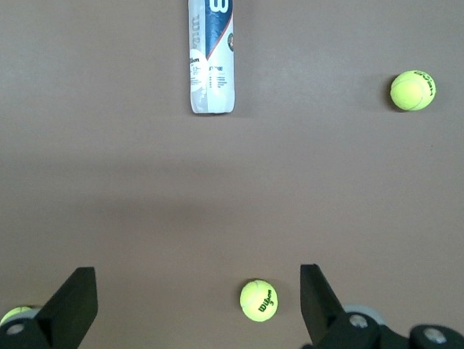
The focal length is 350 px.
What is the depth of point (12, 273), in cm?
68.8
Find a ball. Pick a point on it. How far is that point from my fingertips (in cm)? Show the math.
Where the fingertips would meet: pixel (198, 270), depth ≈ 16.4 cm
Ball: pixel (413, 89), depth ≈ 55.1 cm
Ahead = object depth - fingertip depth = 55.1 - 16.4 = 38.7 cm
Right of the fingertips ≈ 31.8 cm
Down from the fingertips ≈ -14.7 cm
Straight-line distance = √(ahead² + right² + down²) = √(38.7² + 31.8² + (-14.7)²) = 52.2 cm
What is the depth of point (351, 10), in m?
0.595
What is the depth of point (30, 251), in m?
0.681
